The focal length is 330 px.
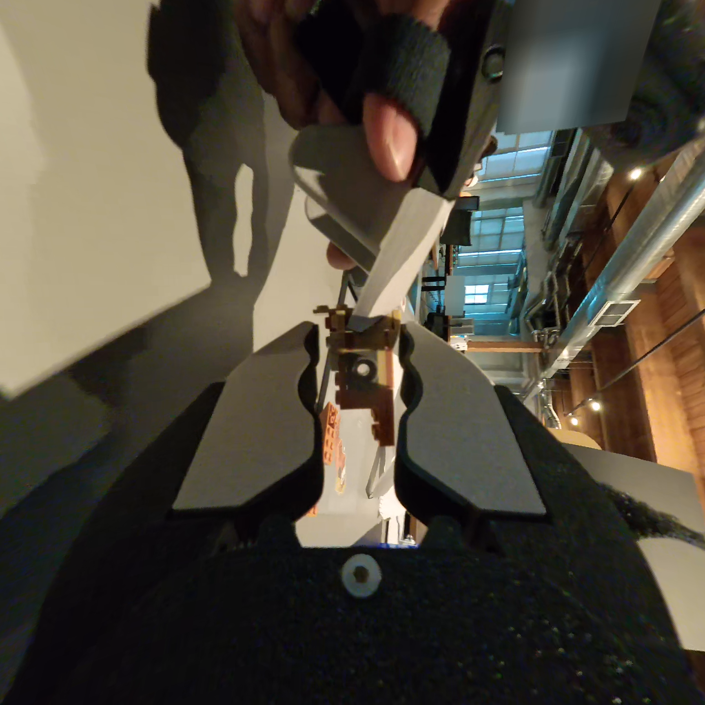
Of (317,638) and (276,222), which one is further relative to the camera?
(276,222)

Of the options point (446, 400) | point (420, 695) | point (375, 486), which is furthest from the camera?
point (375, 486)

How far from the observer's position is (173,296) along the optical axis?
124mm

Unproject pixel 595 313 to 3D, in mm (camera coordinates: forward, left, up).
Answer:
(4245, -3199, 510)

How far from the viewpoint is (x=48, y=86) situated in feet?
0.284

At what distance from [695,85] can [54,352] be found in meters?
0.228

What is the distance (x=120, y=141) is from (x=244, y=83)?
9.0cm

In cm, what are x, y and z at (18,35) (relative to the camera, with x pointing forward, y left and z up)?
(8.0, 8.0, 7.6)

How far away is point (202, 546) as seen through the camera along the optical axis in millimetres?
57

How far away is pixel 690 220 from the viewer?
9.159ft

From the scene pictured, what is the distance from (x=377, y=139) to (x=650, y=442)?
17.069 ft

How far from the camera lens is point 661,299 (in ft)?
13.477

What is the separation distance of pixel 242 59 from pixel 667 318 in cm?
552.0

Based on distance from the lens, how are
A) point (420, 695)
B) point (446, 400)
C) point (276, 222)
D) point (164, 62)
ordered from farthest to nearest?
point (276, 222) > point (164, 62) > point (446, 400) > point (420, 695)

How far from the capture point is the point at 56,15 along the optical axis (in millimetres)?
87

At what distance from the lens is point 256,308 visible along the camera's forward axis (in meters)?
0.174

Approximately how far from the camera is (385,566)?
51 millimetres

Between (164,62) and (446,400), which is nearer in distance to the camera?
(446,400)

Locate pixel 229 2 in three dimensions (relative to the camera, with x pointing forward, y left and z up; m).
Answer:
(0.150, 0.056, 0.160)

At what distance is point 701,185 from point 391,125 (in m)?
3.806

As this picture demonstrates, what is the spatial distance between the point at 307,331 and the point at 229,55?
0.139m

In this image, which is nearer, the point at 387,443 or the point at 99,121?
the point at 99,121

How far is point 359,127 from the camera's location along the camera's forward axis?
0.113 metres
